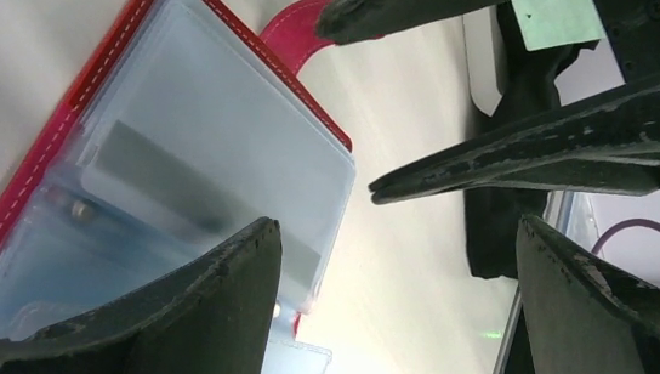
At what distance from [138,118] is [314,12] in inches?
3.70

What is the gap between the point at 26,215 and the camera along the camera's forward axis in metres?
0.126

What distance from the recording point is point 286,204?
0.182 metres

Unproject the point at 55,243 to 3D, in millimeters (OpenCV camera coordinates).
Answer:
(-61, 13, 128)

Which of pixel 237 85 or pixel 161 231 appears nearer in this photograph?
pixel 161 231

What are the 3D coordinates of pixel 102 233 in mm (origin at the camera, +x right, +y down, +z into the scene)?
(-54, 11, 136)

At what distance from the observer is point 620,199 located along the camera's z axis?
0.622 metres

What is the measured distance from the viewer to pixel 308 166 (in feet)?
0.635

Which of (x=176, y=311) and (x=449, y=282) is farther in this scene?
(x=449, y=282)

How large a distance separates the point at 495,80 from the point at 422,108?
0.077 m

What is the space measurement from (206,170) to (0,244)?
5.3 cm

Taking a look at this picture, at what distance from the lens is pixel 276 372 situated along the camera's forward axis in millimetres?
172

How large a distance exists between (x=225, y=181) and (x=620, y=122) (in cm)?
11.5

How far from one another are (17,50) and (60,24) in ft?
0.041

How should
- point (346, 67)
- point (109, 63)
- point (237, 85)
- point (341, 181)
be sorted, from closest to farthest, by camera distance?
point (109, 63)
point (237, 85)
point (341, 181)
point (346, 67)

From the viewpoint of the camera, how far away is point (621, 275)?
92mm

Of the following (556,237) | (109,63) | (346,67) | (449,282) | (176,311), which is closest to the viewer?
(176,311)

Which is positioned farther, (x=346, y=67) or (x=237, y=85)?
(x=346, y=67)

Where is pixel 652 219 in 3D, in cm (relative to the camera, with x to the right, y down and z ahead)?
(40.3, 4.2, 60.9)

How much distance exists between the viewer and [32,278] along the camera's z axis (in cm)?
12.5

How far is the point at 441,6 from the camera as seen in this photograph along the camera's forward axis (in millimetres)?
112

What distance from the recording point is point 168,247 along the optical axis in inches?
5.79
